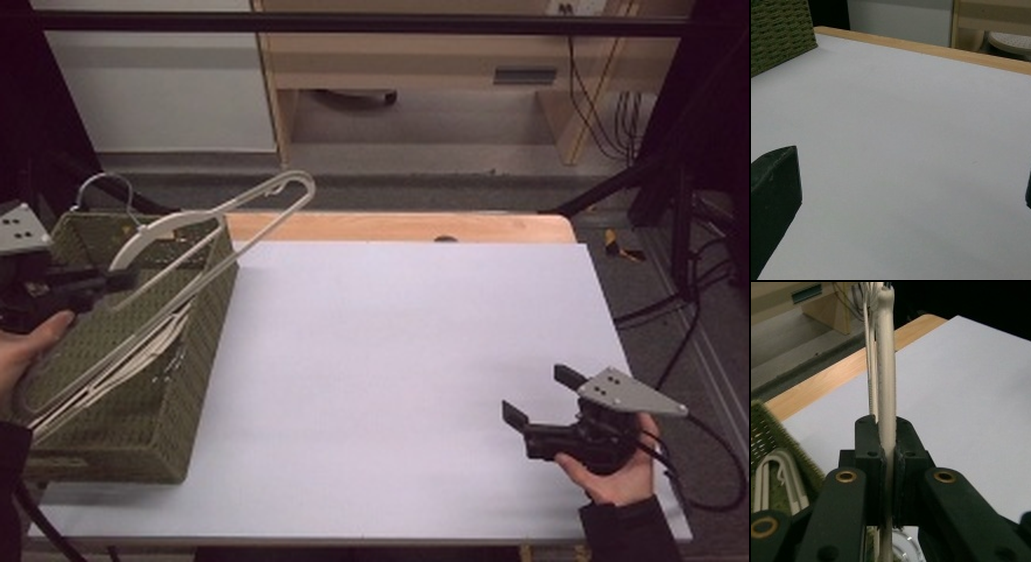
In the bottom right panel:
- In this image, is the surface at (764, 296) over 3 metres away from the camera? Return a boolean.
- False
